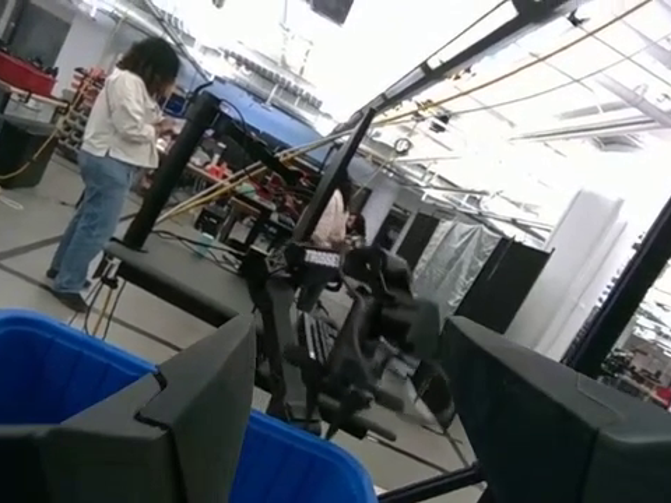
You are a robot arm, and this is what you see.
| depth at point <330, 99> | 4.83 m |
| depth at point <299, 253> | 0.79 m |
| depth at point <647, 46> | 2.79 m |
